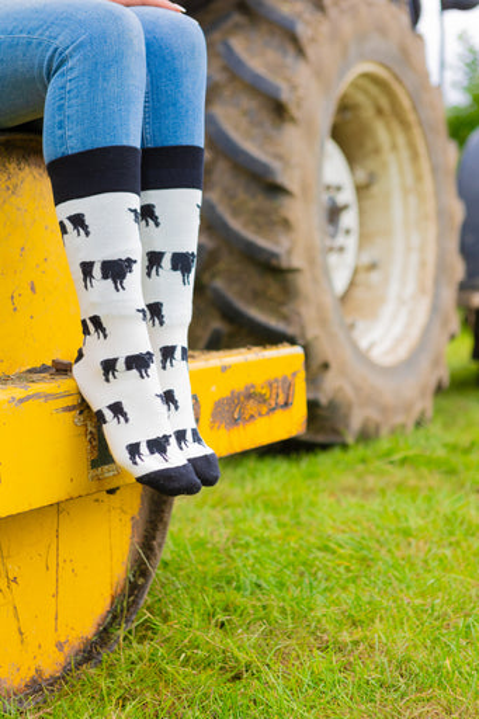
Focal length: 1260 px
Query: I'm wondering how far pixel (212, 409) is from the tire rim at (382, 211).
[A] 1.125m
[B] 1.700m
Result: [B]
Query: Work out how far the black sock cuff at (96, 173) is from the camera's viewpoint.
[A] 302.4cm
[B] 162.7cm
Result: [B]
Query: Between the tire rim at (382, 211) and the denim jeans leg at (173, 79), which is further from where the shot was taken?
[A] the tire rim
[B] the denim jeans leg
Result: [A]
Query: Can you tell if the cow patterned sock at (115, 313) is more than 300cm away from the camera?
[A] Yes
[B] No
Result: [B]
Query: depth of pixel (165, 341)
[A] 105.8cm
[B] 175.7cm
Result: [B]
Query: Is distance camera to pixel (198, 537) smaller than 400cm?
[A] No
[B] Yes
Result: [B]
